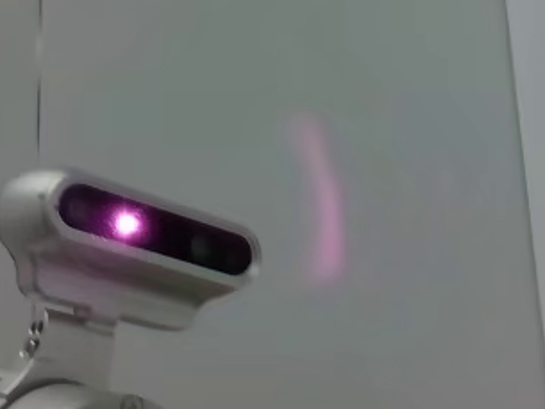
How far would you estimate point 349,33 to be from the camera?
84.6 cm

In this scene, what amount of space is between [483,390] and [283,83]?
10.89 inches

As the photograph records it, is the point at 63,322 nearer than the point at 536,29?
Yes

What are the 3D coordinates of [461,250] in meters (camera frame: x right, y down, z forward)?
(0.147, 0.036, 0.836)

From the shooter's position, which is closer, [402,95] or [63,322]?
[63,322]

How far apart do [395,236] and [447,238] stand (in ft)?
0.143

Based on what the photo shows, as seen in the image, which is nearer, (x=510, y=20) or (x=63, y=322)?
(x=63, y=322)

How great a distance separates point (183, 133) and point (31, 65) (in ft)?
0.383

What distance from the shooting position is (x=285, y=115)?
815mm

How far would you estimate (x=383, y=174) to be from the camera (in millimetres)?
830

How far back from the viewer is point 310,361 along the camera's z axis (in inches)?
30.80

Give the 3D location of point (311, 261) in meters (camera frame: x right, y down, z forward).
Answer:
(0.029, 0.042, 0.798)

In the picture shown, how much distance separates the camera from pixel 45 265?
417mm

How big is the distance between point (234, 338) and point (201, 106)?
0.172m

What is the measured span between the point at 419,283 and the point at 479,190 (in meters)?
0.094

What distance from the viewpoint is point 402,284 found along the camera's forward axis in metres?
0.816

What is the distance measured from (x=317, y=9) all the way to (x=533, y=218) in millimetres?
238

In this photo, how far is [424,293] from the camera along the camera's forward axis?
0.819 meters

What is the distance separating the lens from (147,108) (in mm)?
783

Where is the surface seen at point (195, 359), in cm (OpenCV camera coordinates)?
(-5.4, 10.9, 75.8)

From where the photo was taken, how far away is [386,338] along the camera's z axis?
0.803 metres
